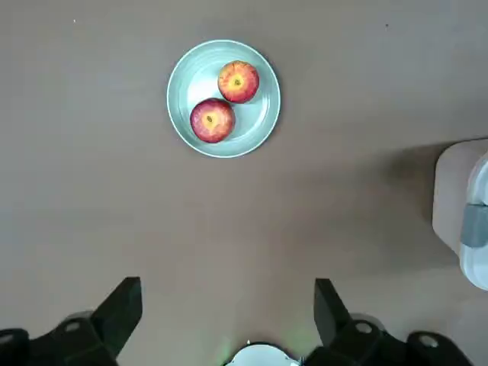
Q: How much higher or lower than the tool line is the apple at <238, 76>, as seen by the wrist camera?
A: up by 18.4 centimeters
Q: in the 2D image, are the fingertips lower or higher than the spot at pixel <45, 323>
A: higher
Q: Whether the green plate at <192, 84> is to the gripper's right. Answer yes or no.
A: no
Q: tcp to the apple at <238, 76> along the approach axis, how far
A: 33.4 centimeters
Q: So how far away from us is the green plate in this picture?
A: 52.8 centimeters
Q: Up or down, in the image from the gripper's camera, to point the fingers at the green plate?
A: up
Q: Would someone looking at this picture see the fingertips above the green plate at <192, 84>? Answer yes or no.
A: no
